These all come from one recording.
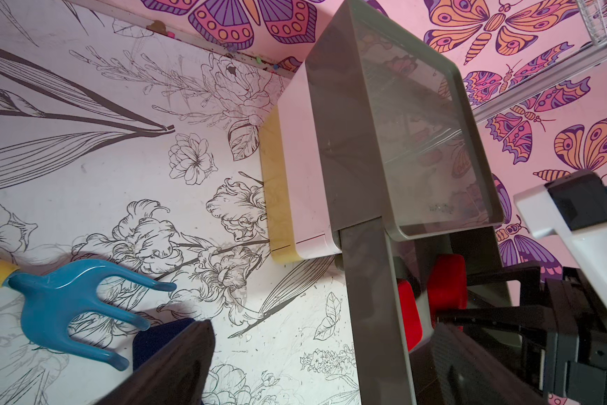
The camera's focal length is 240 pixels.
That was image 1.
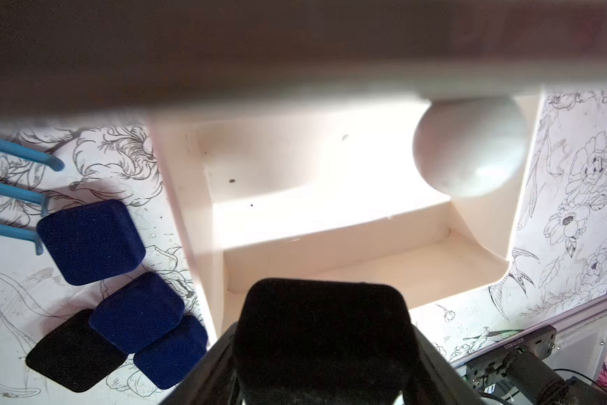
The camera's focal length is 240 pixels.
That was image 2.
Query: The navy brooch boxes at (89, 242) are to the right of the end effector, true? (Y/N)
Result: N
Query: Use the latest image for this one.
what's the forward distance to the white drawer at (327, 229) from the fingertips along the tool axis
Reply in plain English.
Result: The white drawer at (327, 229): 3.9 inches.
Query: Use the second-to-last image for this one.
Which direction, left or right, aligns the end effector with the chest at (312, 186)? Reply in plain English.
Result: Looks like left.
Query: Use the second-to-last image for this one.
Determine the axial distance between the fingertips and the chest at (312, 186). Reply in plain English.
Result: Something like 6.3 inches.
